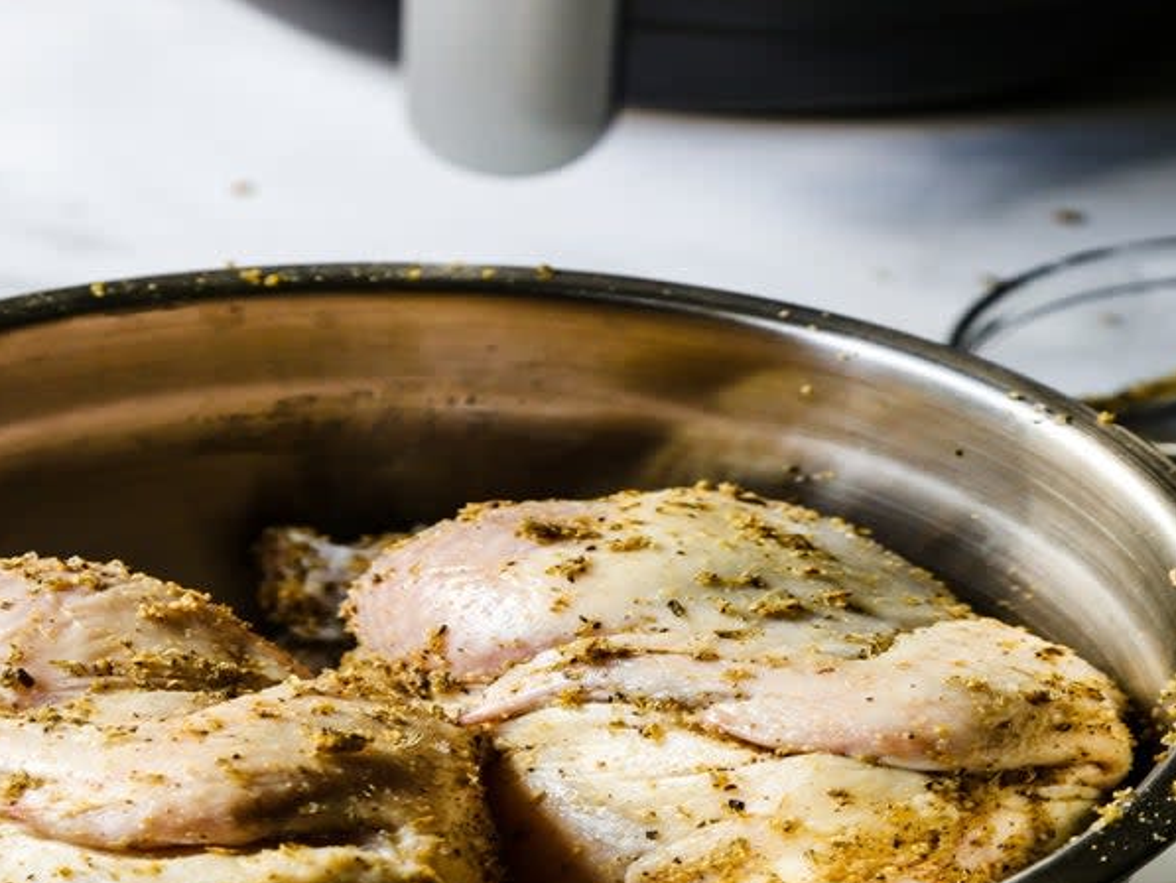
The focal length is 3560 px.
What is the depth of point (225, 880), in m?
0.619
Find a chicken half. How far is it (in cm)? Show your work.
Pixel: (729, 730)
Edge pixels: (363, 647), (1102, 795)
Span in the image = √((1102 − 363)² + (795 − 647)²) = 754 px
Actual span ≈ 14.5 cm
Depth = focal length × actual span ÷ span in the image = 3560 × 14.5 ÷ 754 = 68.5 cm
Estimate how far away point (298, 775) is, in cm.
64.0
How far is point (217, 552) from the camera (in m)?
0.828
